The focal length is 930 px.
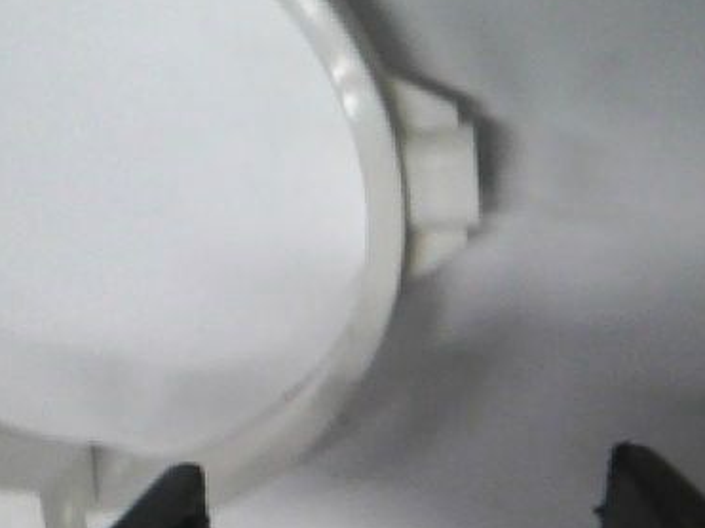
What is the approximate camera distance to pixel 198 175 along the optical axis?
16.8 cm

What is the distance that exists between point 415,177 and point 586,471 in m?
0.063

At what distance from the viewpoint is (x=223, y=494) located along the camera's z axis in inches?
6.70

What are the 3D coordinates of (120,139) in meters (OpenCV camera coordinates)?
(-0.041, -0.022, 0.168)

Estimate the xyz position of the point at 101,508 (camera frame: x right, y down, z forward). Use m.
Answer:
(-0.047, 0.045, 0.177)

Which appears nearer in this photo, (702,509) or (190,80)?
(702,509)

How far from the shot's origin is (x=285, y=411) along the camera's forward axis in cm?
17.5

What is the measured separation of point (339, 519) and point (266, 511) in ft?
0.047

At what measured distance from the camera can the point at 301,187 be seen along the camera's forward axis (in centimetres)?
16.7

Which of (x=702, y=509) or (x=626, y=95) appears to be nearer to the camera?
(x=702, y=509)

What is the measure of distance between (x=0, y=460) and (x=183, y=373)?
3.5 centimetres

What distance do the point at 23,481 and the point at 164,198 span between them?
0.056 metres

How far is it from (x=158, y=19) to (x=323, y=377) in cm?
6.9

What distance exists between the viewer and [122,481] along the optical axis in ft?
0.586

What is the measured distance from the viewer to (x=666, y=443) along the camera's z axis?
167mm

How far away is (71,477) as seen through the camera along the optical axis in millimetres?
173

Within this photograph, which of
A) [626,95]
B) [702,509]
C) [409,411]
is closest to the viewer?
[702,509]

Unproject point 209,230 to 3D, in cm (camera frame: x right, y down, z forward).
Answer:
(-2.6, -0.6, 17.1)

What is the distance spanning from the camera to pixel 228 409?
178mm

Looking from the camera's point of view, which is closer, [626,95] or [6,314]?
[626,95]

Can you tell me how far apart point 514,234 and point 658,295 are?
0.027 m

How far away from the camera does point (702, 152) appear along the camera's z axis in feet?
0.500

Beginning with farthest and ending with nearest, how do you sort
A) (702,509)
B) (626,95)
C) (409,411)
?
(409,411) → (626,95) → (702,509)
